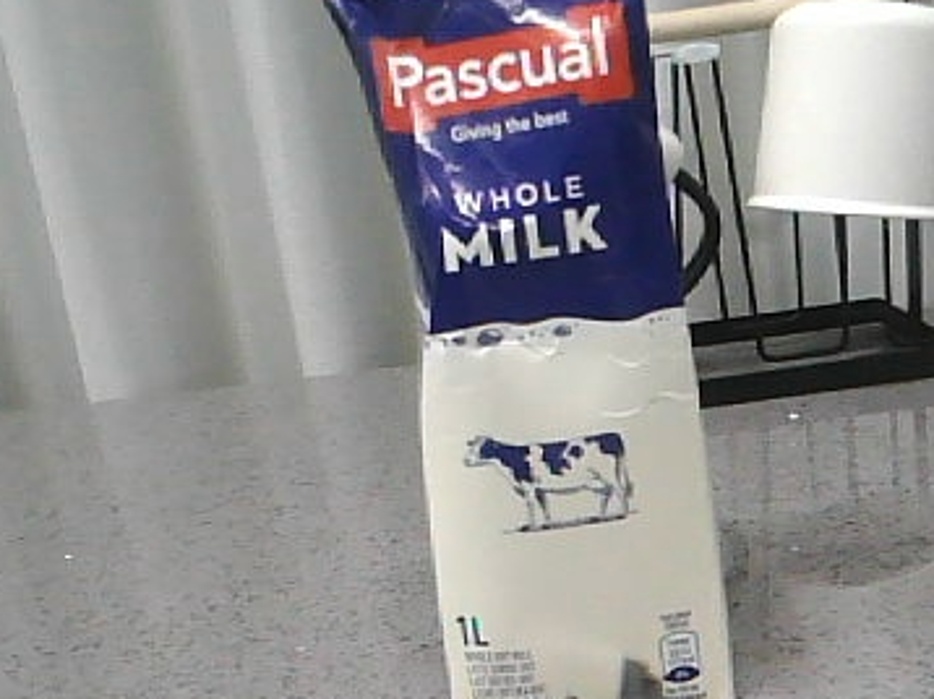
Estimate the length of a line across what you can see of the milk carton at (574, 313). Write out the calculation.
Real size ≈ 6.0 cm
Endpoints: (426, 331), (685, 300)
Apparent size = √((685 − 426)² + (331 − 300)²) = 261 px
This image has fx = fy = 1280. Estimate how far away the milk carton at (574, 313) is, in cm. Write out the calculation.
Depth = focal length × real size / apparent size = 1280 × 6.0 / 261 = 29.4 cm
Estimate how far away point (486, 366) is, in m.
0.294
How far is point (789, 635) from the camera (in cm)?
37.5
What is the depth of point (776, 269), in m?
0.752
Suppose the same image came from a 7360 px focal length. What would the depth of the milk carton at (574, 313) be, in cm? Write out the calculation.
Depth = focal length × real size / apparent size = 7360 × 6.0 / 261 = 169.2 cm
